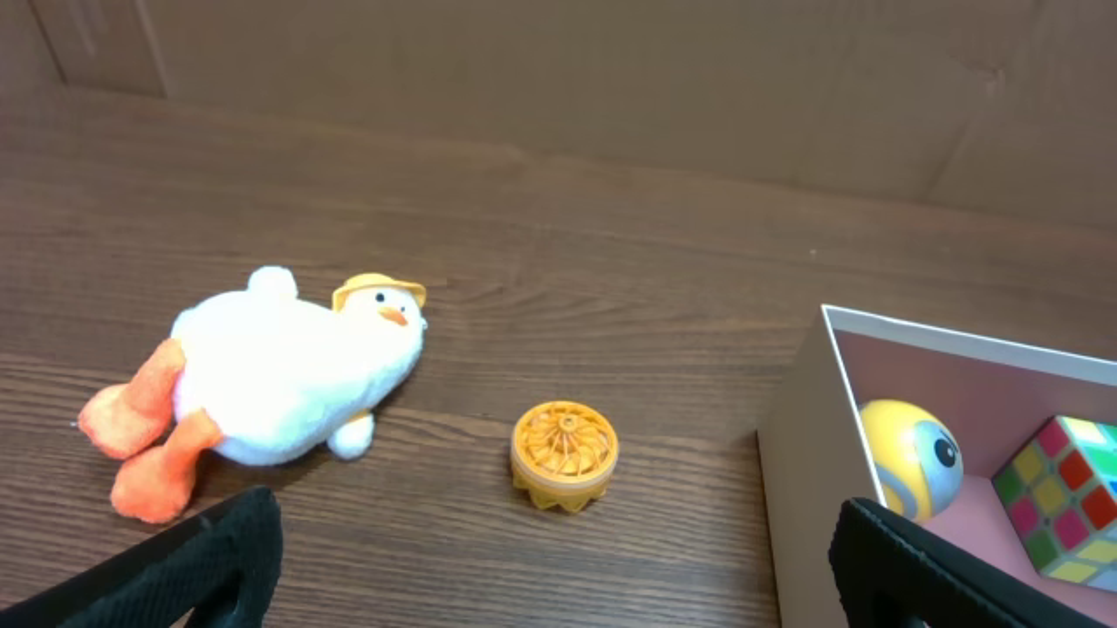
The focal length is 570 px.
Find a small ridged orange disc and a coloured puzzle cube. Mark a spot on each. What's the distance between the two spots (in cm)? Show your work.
Small ridged orange disc: pixel (564, 436), depth ≈ 27.5 cm
Coloured puzzle cube: pixel (1056, 482), depth ≈ 27.0 cm
Difference across the image ≈ 23.8 cm
Depth difference = 27.5 − 27.0 = 0.5 cm
Distance = √(difference across the image² + depth difference²) = √(23.8² + 0.5²) = 23.8 cm
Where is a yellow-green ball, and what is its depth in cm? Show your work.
Position in the image: (913, 445)
Opposite edges: (899, 402), (934, 513)
Size in the image = √((934 − 899)² + (513 − 402)²) = 116 px
Physical size ≈ 5.1 cm
Distance from the camera = focal length × physical size / size in the image = 570 × 5.1 / 116 = 25.1 cm
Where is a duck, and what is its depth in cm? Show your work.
Position in the image: (273, 368)
Opposite edges: (230, 291), (287, 461)
Size in the image = √((287 − 230)² + (461 − 291)²) = 179 px
Physical size ≈ 8.0 cm
Distance from the camera = focal length × physical size / size in the image = 570 × 8.0 / 179 = 25.5 cm
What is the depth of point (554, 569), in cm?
24.7
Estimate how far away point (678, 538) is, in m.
0.266
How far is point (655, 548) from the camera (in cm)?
26.0
